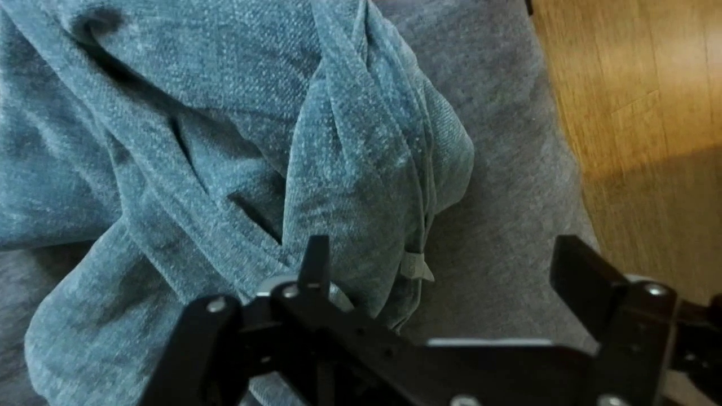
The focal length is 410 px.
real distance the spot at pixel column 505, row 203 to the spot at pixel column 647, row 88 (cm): 83.2
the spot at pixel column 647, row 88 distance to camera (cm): 102.4
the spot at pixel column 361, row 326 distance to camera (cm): 9.3
